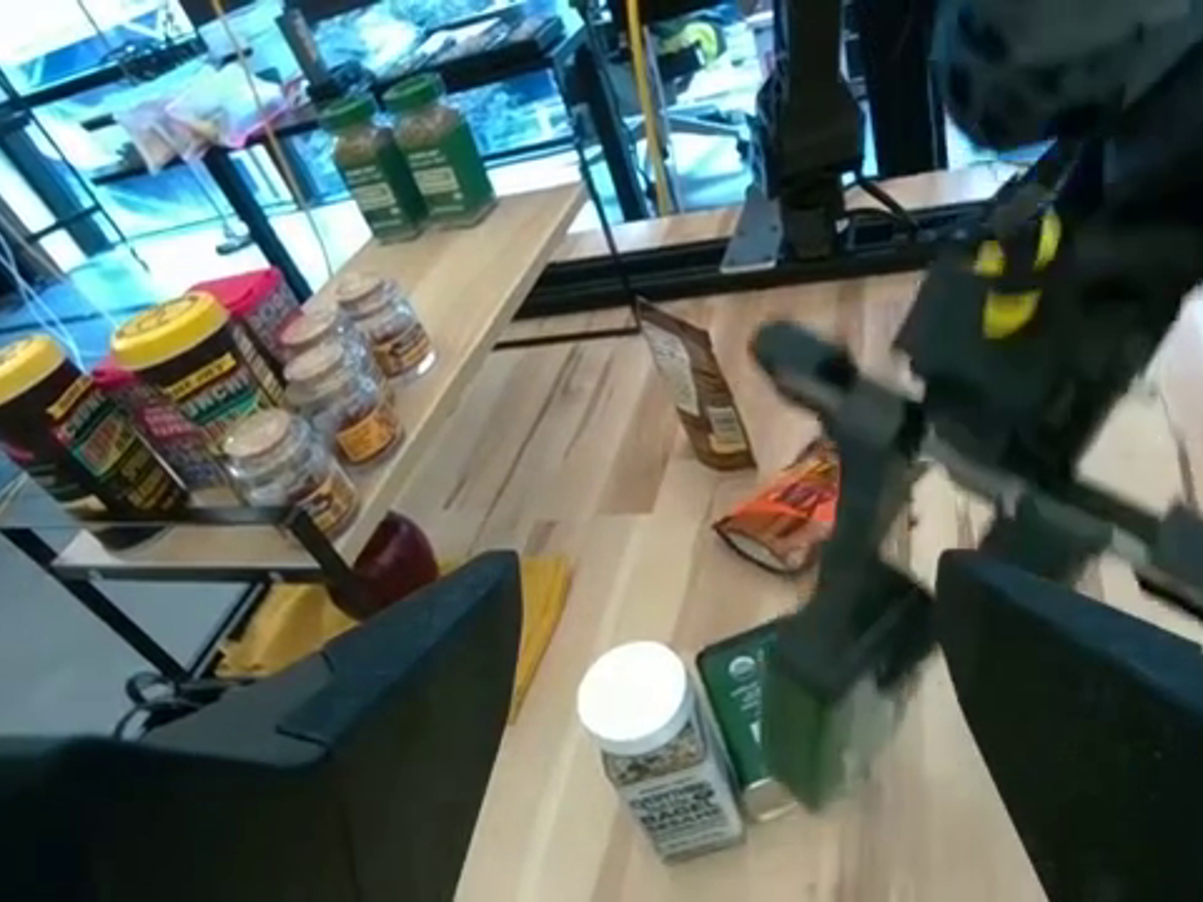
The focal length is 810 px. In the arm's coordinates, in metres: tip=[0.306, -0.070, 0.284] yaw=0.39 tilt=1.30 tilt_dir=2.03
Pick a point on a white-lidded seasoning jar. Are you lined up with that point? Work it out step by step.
White-lidded seasoning jar: at (645, 717)
Spot straight below the gripper: below the picture
Offset right in the picture ≈ -0.055 m
Offset up in the picture ≈ 0.116 m
Picture right, in the arm's axes = (cos(yaw), sin(yaw)) = (cos(0.39), sin(0.39)) = (0.925, 0.380)
Picture up, in the arm's axes = (-sin(yaw), cos(yaw)) = (-0.380, 0.925)
Move = offset right * picture right + offset up * picture up = -0.055 * (0.925, 0.380) + 0.116 * (-0.380, 0.925) = (-0.095, 0.086) m
New position = tip + move = (0.306, -0.070) + (-0.095, 0.086) = (0.211, 0.016) m
Length of the move = sqrt((-0.095)^2 + 0.086^2) = 0.128 m
Lined up (within 0.02 m)? 0.128 >= 0.02, so no
